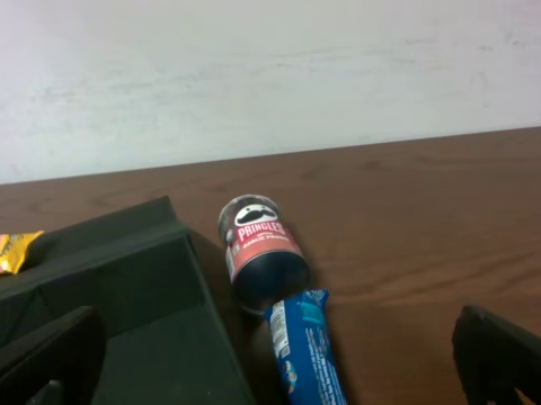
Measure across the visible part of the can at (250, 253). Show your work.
Real size ≈ 5.9 cm
Edges: (228, 266), (289, 233)
Apparent size = √((289 - 228)² + (266 - 233)²) = 69 px
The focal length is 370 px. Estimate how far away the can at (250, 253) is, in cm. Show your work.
Distance = focal length · real size / apparent size = 370 · 5.9 / 69 = 31.6 cm
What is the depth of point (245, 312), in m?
0.33
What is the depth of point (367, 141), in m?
0.59
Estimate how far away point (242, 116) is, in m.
0.58
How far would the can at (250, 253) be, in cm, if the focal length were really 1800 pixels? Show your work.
Distance = focal length · real size / apparent size = 1800 · 5.9 / 69 = 153.9 cm
